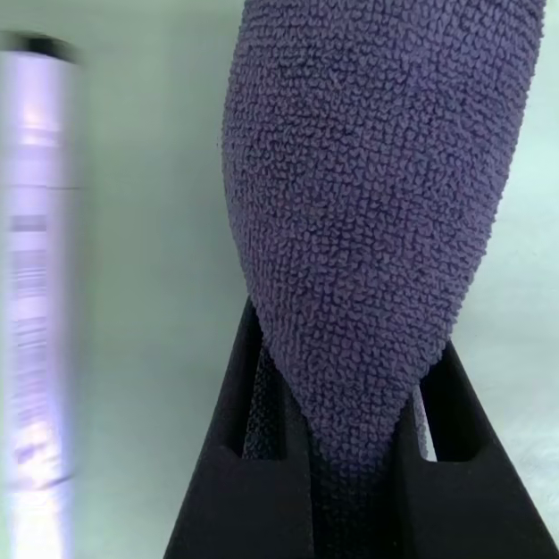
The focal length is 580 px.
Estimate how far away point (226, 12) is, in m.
0.151
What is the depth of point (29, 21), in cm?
15.5
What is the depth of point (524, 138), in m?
0.151
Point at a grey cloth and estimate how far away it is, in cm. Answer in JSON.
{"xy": [384, 62], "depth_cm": 7.2}
